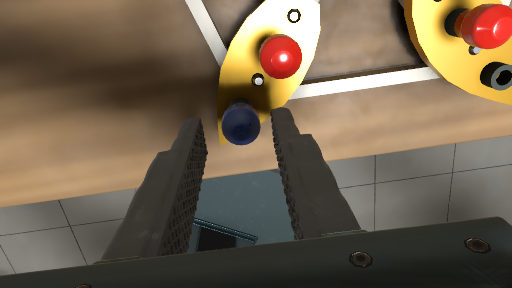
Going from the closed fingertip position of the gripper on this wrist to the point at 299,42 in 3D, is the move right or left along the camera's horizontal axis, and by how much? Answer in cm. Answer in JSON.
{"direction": "right", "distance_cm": 4.0}

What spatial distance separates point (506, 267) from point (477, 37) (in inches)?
6.95

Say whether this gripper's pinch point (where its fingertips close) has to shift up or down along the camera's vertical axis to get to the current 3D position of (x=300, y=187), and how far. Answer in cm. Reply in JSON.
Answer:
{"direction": "down", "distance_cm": 2.3}

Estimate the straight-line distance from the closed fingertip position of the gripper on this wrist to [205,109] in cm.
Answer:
8.2

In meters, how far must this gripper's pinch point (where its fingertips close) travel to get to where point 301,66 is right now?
0.07

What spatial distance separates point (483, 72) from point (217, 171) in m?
0.22

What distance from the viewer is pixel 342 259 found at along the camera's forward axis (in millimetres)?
71

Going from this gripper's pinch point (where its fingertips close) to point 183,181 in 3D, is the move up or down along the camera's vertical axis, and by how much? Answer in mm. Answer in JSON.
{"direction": "down", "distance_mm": 23}

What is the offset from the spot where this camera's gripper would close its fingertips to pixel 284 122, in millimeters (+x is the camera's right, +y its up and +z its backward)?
(25, 4, 30)

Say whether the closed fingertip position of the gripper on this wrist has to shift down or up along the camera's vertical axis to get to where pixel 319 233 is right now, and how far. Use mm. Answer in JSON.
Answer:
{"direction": "down", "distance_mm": 32}

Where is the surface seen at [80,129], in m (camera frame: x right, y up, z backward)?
(-0.145, 0.012, -0.283)

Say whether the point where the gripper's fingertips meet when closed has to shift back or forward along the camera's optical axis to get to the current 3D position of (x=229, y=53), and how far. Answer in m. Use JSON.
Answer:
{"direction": "forward", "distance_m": 0.025}

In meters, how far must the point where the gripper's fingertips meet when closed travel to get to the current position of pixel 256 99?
0.05

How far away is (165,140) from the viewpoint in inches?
11.43

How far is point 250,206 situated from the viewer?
1.03 metres

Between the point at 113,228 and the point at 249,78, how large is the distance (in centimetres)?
130.5

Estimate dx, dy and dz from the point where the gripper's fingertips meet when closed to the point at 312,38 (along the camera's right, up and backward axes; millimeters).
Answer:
(49, 63, -23)

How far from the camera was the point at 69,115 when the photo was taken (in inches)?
10.94

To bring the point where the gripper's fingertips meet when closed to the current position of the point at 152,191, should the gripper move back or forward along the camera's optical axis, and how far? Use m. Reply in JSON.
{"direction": "back", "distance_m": 0.081}

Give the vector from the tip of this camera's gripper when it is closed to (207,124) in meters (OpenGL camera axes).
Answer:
(-0.030, 0.009, -0.078)
